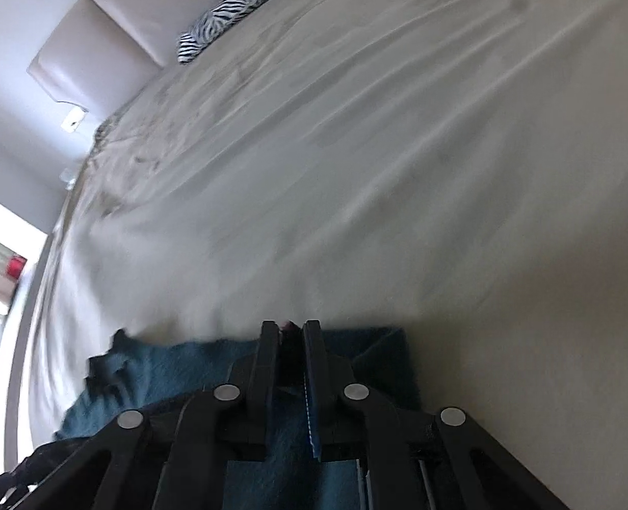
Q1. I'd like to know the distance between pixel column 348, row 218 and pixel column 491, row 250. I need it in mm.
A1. 90

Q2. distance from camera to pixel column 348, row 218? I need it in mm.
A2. 197

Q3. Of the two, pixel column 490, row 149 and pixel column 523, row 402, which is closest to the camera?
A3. pixel column 523, row 402

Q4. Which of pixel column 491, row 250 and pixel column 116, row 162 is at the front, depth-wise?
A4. pixel column 491, row 250

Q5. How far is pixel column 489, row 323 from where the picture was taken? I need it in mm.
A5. 130

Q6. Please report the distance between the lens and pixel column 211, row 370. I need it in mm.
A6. 189

